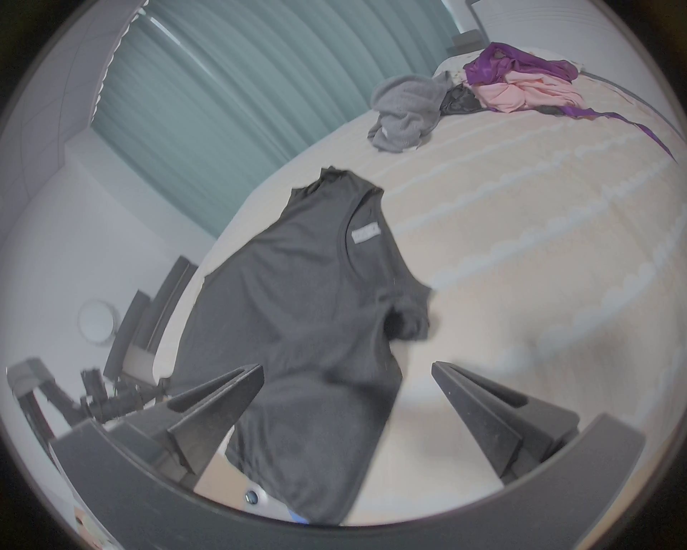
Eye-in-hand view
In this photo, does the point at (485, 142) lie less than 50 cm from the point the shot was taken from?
Yes

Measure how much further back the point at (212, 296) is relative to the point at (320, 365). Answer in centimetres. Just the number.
26.9

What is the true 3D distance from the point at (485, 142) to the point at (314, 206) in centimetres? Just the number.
30.9

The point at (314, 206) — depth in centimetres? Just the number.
34.2

